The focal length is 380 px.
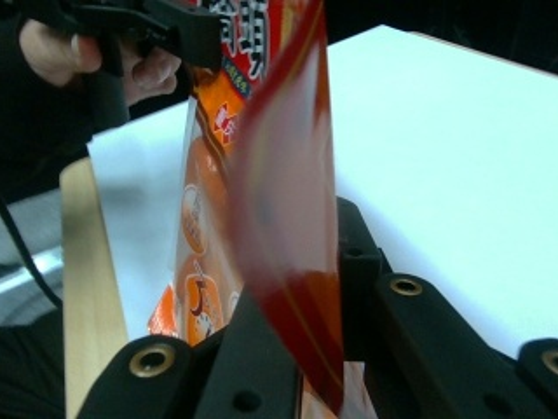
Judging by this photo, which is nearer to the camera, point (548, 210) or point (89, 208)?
point (548, 210)

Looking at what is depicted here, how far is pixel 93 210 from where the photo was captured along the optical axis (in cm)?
40.8

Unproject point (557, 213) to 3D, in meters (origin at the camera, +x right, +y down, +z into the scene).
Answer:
(0.210, 0.003, 0.284)

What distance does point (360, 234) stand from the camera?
87 millimetres

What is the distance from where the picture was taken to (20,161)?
0.977ft

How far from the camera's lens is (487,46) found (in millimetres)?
1363

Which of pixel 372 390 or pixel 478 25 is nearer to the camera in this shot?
pixel 372 390

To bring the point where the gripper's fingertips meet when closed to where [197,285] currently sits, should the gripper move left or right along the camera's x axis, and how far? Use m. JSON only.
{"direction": "left", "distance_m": 0.048}

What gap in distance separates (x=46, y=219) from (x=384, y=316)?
1.713m

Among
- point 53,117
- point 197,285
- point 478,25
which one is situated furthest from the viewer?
point 478,25

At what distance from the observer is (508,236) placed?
0.910 ft

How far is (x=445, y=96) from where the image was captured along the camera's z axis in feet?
1.415

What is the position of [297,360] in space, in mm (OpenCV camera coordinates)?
(3, 24, 61)

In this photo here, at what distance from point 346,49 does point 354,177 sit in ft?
1.021

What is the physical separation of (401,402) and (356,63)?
1.763 ft

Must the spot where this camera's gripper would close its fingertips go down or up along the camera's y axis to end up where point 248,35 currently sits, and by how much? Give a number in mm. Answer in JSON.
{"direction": "up", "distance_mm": 72}

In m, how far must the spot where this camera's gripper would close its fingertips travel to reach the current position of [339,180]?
0.256

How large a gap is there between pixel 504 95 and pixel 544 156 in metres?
0.115

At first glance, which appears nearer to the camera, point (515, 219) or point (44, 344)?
point (515, 219)

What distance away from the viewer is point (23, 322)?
1155mm

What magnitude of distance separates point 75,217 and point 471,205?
1.281ft

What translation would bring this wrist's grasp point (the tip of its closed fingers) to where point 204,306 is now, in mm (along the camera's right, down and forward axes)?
(-43, 38, 61)

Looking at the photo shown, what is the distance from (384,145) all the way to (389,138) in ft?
0.042

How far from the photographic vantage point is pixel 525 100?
0.398 metres

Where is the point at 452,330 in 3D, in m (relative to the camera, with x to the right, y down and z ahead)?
(0.027, 0.019, 0.060)

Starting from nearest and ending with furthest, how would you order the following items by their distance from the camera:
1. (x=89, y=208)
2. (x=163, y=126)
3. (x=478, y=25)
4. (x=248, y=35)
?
(x=248, y=35), (x=89, y=208), (x=163, y=126), (x=478, y=25)

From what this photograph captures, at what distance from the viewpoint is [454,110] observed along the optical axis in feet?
1.342
